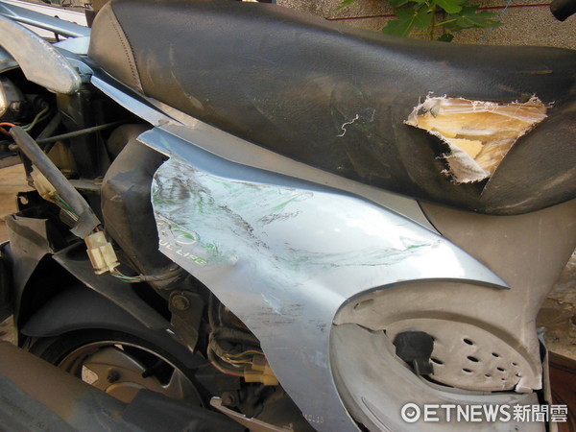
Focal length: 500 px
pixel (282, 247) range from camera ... 48.1 cm
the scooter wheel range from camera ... 74.6 cm
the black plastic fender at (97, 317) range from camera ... 67.5 cm
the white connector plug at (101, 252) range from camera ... 53.8 cm
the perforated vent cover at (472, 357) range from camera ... 52.8 cm
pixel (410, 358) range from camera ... 53.4 cm
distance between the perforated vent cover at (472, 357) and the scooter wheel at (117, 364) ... 50.6 cm
